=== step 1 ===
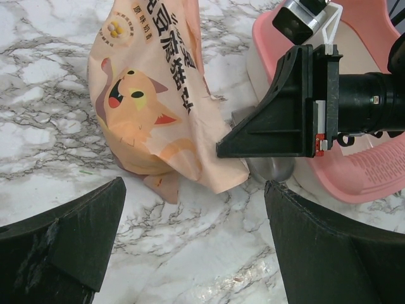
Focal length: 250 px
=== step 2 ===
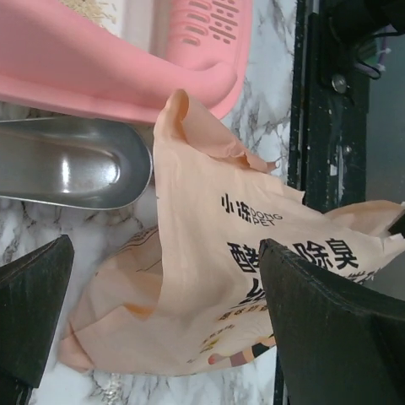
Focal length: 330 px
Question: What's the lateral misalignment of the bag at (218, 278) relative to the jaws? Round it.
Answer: Right 1 in

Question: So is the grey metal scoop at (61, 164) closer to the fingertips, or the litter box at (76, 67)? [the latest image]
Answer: The litter box

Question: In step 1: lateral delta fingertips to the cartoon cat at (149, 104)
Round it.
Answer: Left 2 in

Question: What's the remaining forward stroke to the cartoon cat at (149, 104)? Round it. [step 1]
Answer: 6 in

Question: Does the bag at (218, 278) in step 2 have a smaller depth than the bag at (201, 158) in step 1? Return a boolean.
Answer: True

